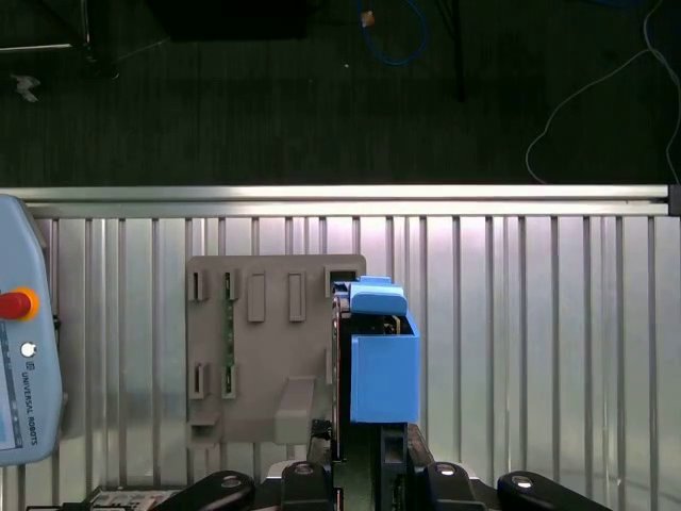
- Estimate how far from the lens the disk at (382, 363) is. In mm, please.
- 114 millimetres
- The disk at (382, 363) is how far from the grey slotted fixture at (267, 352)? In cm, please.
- 39.4 centimetres
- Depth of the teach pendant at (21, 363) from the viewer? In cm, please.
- 45.2 centimetres
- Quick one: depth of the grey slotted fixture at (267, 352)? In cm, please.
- 48.8 centimetres
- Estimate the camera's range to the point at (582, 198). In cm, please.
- 50.4 centimetres
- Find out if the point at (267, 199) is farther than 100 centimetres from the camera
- no
